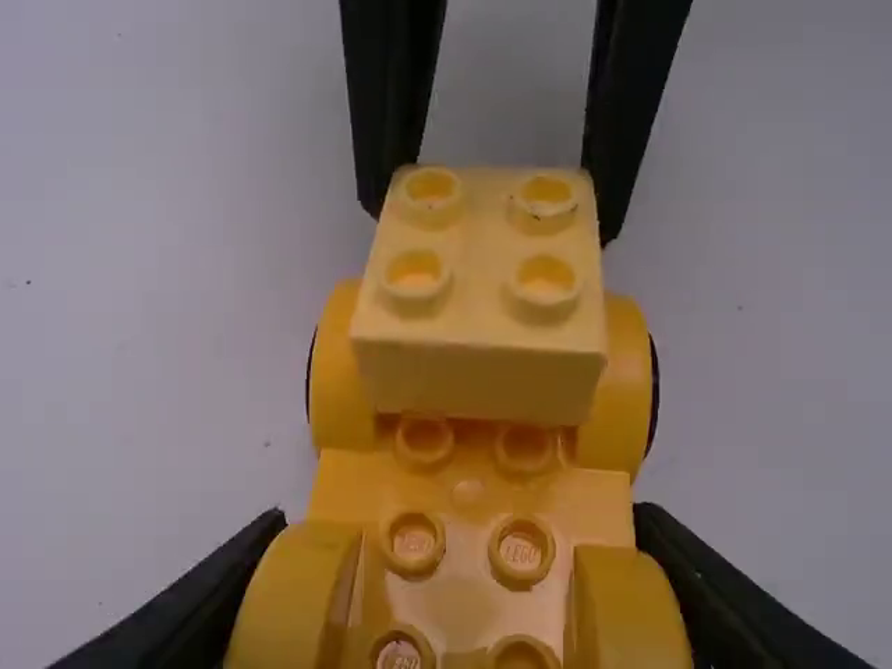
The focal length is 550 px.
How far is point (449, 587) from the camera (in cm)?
7.9
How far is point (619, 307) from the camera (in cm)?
9.4
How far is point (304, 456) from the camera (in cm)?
11.2
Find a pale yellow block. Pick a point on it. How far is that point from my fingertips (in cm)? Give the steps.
Where the fingertips would meet: at (460, 537), depth ≈ 9.5 cm
Pale yellow block: at (480, 300), depth ≈ 7.2 cm
Forward = object depth - fingertip depth = 7.2 - 9.5 = -2.3 cm
Right of the fingertips ≈ 0.2 cm
Down from the fingertips ≈ -4.0 cm
Total distance = √(forward² + right² + down²) = √((-2.3)² + 0.2² + (-4.0)²) = 4.6 cm
